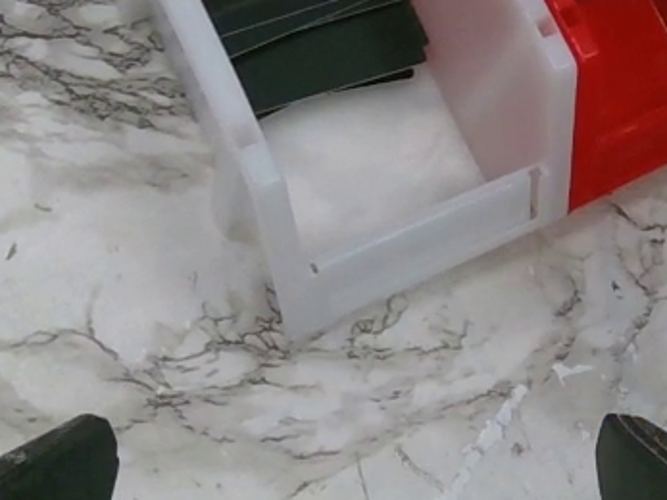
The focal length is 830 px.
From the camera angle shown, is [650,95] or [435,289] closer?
[435,289]

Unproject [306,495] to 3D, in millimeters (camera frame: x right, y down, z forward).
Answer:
(-10, 91, 305)

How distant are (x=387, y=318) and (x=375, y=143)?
0.07 meters

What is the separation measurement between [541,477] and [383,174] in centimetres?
13.8

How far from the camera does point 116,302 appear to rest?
312mm

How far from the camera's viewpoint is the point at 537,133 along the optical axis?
11.91 inches

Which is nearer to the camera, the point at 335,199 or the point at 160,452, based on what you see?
the point at 160,452

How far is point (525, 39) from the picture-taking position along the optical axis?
0.943 feet

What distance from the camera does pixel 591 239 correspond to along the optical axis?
14.00 inches

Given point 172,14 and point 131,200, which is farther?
point 131,200

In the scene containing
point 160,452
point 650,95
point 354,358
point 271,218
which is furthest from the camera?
point 650,95

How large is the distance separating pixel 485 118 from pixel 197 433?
164 millimetres

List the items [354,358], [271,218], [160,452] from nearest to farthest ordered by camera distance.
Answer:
[271,218] → [160,452] → [354,358]

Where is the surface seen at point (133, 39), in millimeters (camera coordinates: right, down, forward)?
(-77, -81, 341)

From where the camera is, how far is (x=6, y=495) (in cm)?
10.7

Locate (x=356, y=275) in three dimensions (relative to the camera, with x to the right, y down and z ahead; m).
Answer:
(0.008, 0.009, 0.292)

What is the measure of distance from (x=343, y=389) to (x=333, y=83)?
11.9 cm

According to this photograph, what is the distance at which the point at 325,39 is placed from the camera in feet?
1.11

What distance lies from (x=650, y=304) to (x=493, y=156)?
97 mm

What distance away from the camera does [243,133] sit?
0.26 m

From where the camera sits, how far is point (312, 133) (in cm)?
34.1

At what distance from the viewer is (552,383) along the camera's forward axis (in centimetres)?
33.5

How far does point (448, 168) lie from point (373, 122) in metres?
0.04
